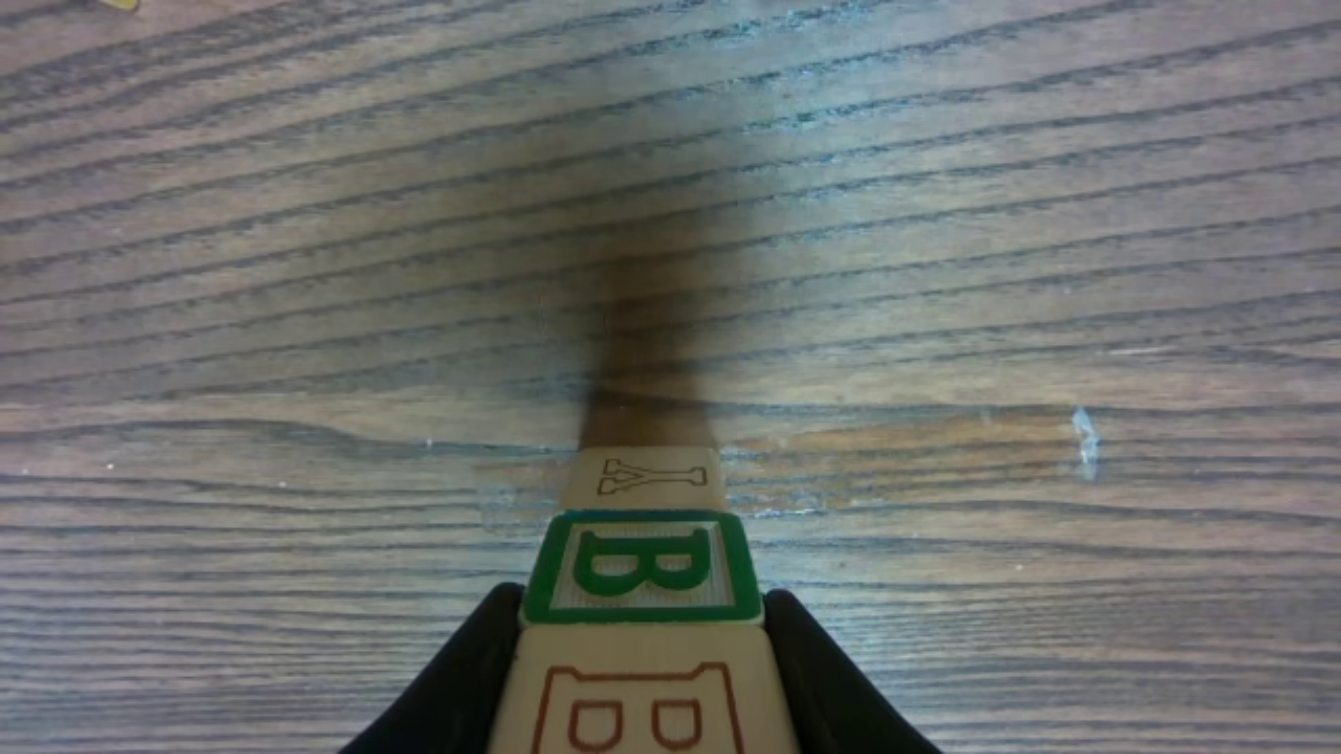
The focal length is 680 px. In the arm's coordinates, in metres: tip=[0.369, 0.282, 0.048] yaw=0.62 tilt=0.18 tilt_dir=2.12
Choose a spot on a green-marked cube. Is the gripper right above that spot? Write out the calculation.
Green-marked cube: at (635, 566)
Where the gripper would land: (662, 477)
Offset right in the image ~ -0.004 m
Offset up in the image ~ 0.009 m, ignoring height (the point only appears below the landing spot because of the viewpoint)
Image right, in the arm's axes = (cos(yaw), sin(yaw)) = (cos(0.62), sin(0.62)) = (0.814, 0.581)
Image up, in the arm's axes = (-sin(yaw), cos(yaw)) = (-0.581, 0.814)
Move = offset right * image right + offset up * image up = -0.004 * (0.814, 0.581) + 0.009 * (-0.581, 0.814) = (-0.008, 0.005) m
New position = tip + move = (0.369, 0.282) + (-0.008, 0.005) = (0.361, 0.287) m
Length of the move = sqrt((-0.008)**2 + 0.005**2) = 0.009 m
Lined up (within 0.02 m)? 0.009 < 0.02, so yes
